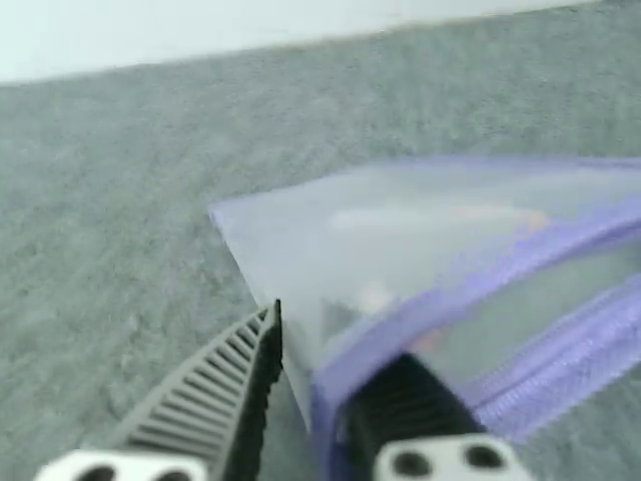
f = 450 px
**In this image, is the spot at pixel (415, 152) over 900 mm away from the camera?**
no

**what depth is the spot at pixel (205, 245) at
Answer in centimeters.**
approx. 28.4 cm

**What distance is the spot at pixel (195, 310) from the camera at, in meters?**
approx. 0.252 m

